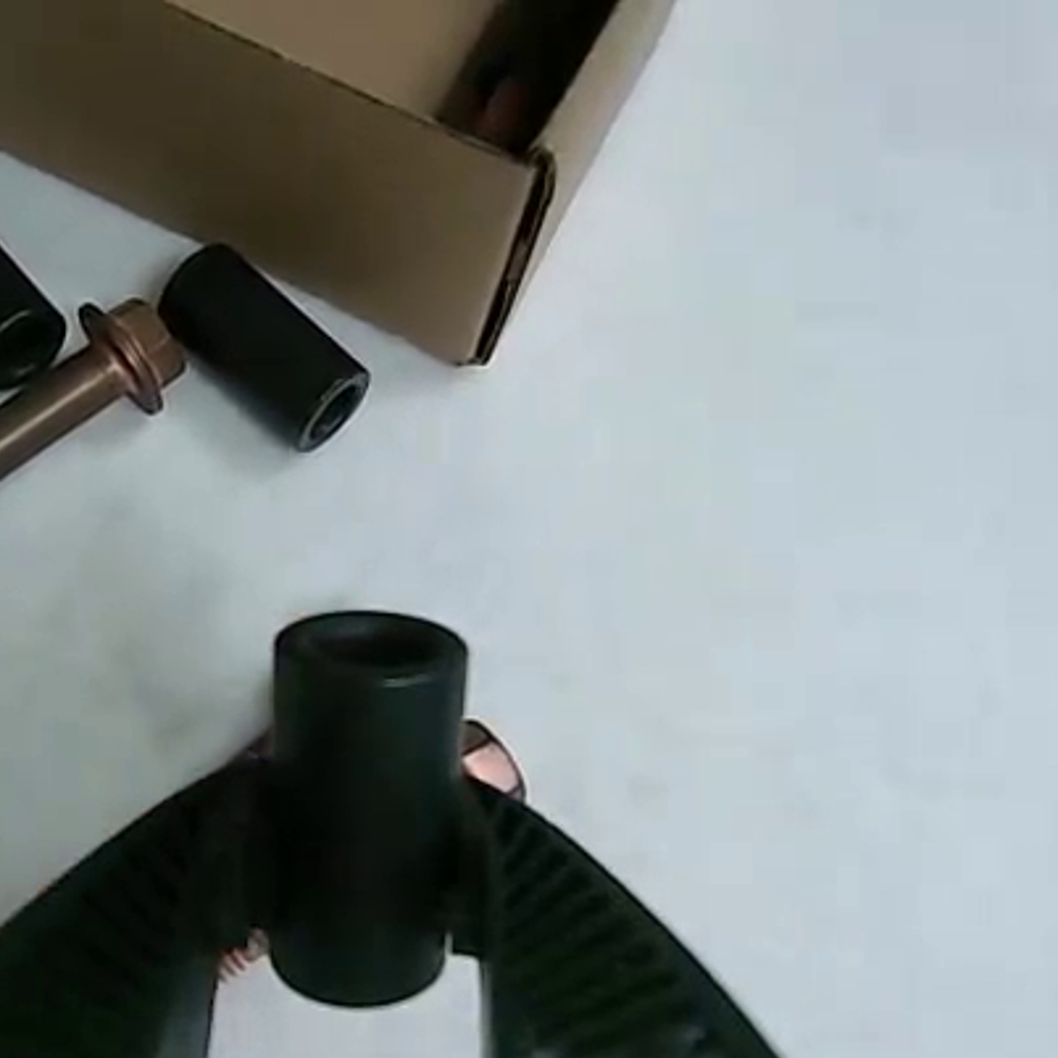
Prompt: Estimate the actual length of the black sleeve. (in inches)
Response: around 1.8 in

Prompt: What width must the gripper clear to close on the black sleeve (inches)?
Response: around 0.8 in

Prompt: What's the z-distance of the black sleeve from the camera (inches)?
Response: around 5.0 in

